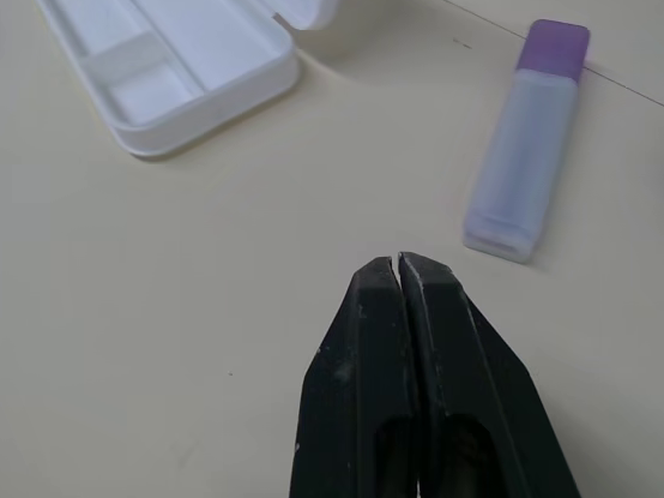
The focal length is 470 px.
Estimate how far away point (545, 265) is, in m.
0.195
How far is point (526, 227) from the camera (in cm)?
19.4
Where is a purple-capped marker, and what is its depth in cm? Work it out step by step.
Position in the image: (529, 136)
Endpoints: (495, 129), (564, 148)
Apparent span = sqrt((564 - 495)**2 + (148 - 129)**2) = 72 px
Actual span ~ 3.2 cm
Depth = focal length * actual span / apparent span = 470 * 3.2 / 72 = 20.9 cm
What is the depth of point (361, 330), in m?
0.069
